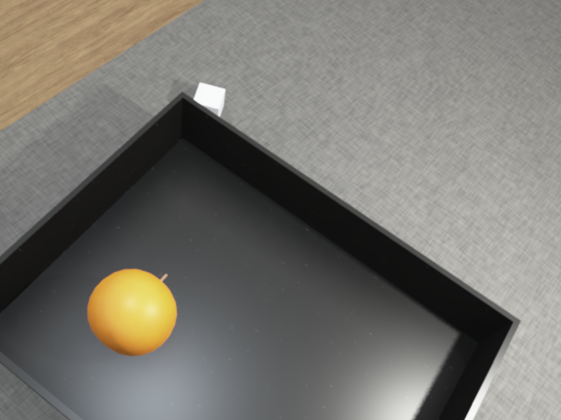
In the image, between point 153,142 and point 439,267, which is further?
point 153,142

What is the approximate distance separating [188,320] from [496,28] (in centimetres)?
60.8

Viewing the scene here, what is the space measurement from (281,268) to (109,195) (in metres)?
0.191

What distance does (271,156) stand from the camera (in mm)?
574

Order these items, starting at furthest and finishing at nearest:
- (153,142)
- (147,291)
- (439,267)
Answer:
(153,142) → (439,267) → (147,291)

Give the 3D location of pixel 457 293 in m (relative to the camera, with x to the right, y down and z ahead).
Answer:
(0.169, 0.081, 0.551)

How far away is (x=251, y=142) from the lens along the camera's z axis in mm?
579

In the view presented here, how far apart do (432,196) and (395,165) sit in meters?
0.057

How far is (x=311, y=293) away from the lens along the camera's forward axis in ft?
1.931

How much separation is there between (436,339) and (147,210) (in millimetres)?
327

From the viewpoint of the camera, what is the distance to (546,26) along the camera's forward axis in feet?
2.781

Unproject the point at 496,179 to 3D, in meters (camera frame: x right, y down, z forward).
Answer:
(0.262, -0.037, 0.699)

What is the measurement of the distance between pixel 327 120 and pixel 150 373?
360mm

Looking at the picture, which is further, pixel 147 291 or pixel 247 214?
pixel 247 214

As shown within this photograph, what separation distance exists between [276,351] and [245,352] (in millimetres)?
31

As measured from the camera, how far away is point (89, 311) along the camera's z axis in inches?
19.34

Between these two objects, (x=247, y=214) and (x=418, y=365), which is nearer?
(x=418, y=365)

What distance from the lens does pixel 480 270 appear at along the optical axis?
63.6cm

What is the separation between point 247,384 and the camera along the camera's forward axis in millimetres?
536

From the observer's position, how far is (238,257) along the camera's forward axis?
0.596 meters

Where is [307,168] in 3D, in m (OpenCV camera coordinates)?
(0.031, -0.048, 0.665)

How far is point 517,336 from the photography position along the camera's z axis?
0.604 meters

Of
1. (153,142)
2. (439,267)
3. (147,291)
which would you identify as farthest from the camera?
(153,142)
